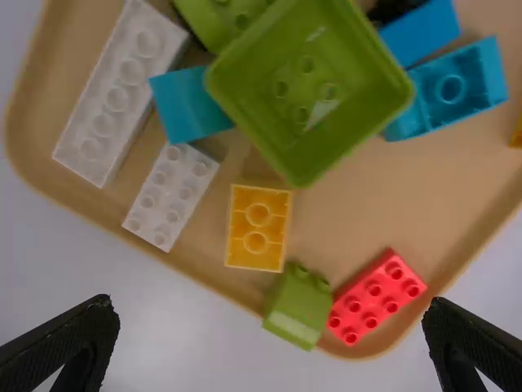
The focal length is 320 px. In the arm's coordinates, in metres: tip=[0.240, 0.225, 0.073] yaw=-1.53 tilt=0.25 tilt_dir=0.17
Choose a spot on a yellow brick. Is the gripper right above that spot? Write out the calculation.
Yellow brick: at (257, 227)
Going straight down, the gripper lands at: (274, 231)
Gap right in the picture ≈ -0.010 m
Gap up in the picture ≈ 0.002 m
Picture right, in the arm's axes = (cos(yaw), sin(yaw)) = (cos(-1.53), sin(-1.53)) = (0.041, -0.999)
Picture up, in the arm's axes = (-sin(yaw), cos(yaw)) = (0.999, 0.041)
Move = gap right * picture right + gap up * picture up = -0.010 * (0.041, -0.999) + 0.002 * (0.999, 0.041) = (0.002, 0.010) m
Target = tip + move = (0.240, 0.225) + (0.002, 0.010) = (0.242, 0.235) m
Length of the move = sqrt(0.002^2 + 0.010^2) = 0.010 m
Lined up (within 0.02 m)? 0.010 < 0.02, so yes
